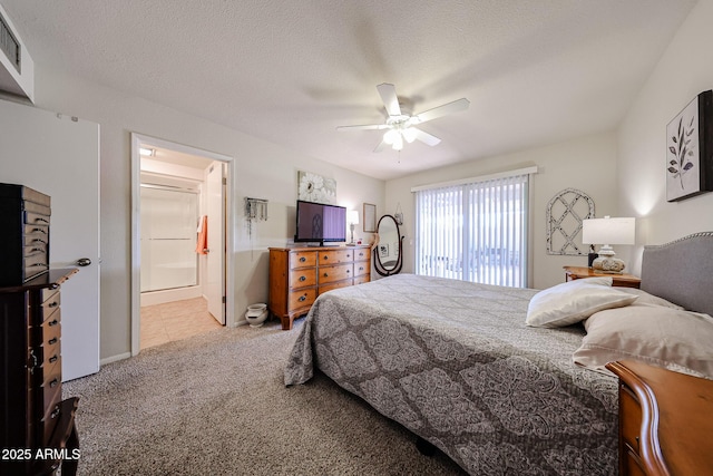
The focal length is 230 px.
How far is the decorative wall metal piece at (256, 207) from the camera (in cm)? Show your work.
Edge pixels: (256, 197), (256, 220)
Actual size ≈ 30.2 cm
Size in pixels = 220 − 197 = 23 px
Depth = focal length × actual size ÷ size in pixels = 230 × 30.2 ÷ 23 = 302.0 cm
